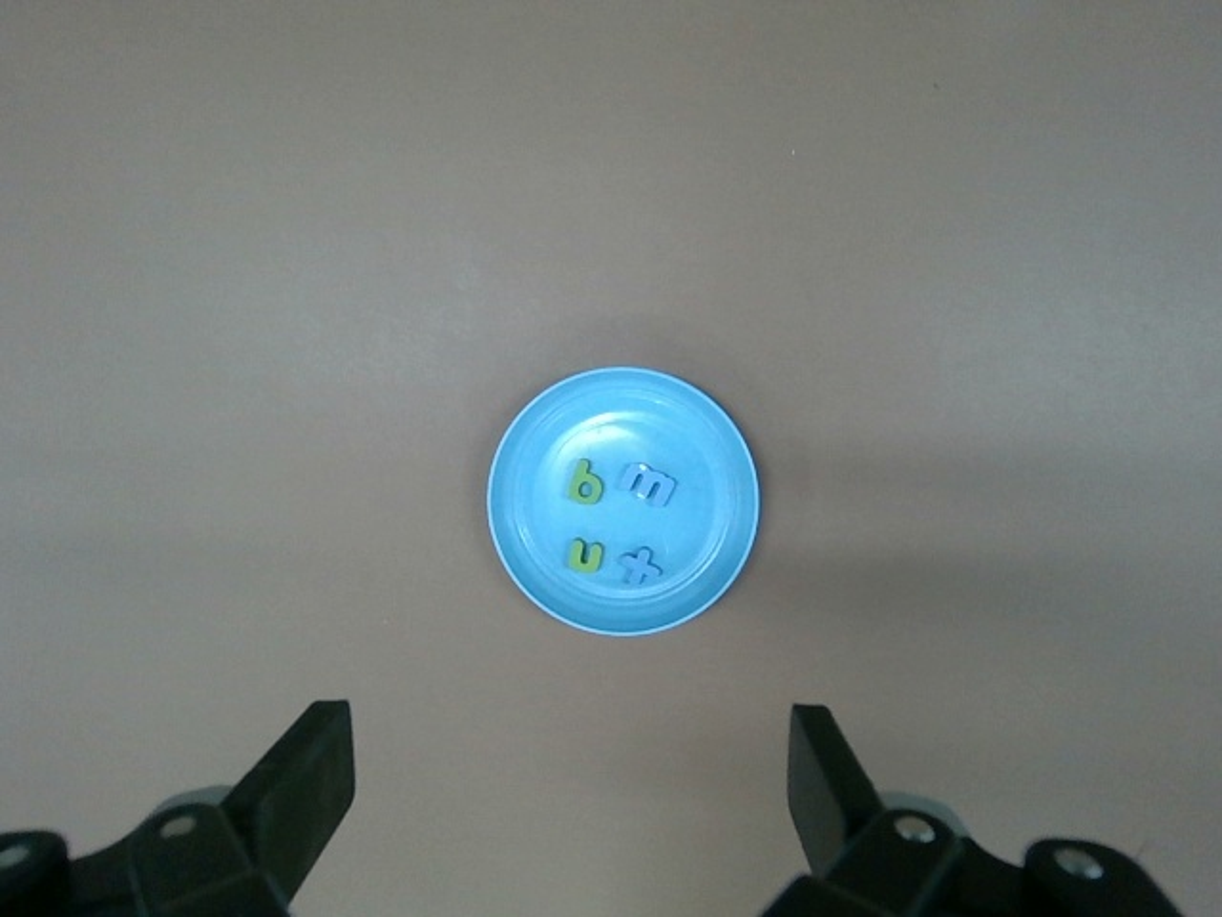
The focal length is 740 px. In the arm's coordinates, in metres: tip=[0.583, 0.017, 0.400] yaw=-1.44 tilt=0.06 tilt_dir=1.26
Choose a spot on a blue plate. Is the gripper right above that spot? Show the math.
Blue plate: pixel (621, 482)
Where the gripper would land: (632, 515)
Gap right in the picture ≈ -0.009 m
Gap up in the picture ≈ 0.025 m
Picture right, in the arm's axes = (cos(yaw), sin(yaw)) = (cos(-1.44), sin(-1.44)) = (0.130, -0.991)
Picture up, in the arm's axes = (-sin(yaw), cos(yaw)) = (0.991, 0.130)
Move = gap right × picture right + gap up × picture up = -0.009 × (0.130, -0.991) + 0.025 × (0.991, 0.130) = (0.024, 0.012) m
New position = tip + move = (0.583, 0.017) + (0.024, 0.012) = (0.607, 0.029) m
Distance to move = √(0.024² + 0.012²) = 0.027 m
Lined up (within 0.02 m)? 0.027 ≥ 0.02, so no
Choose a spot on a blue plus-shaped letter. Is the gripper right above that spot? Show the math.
Blue plus-shaped letter: pixel (642, 572)
Where the gripper would land: (632, 515)
Gap right in the picture ≈ 0.006 m
Gap up in the picture ≈ -0.044 m
Picture right, in the arm's axes = (cos(yaw), sin(yaw)) = (cos(-1.44), sin(-1.44)) = (0.130, -0.991)
Picture up, in the arm's axes = (-sin(yaw), cos(yaw)) = (0.991, 0.130)
Move = gap right × picture right + gap up × picture up = 0.006 × (0.130, -0.991) + (-0.044) × (0.991, 0.130) = (-0.043, -0.012) m
New position = tip + move = (0.583, 0.017) + (-0.043, -0.012) = (0.540, 0.005) m
Distance to move = √((-0.043)² + (-0.012)²) = 0.045 m
Lined up (within 0.02 m)? 0.045 ≥ 0.02, so no
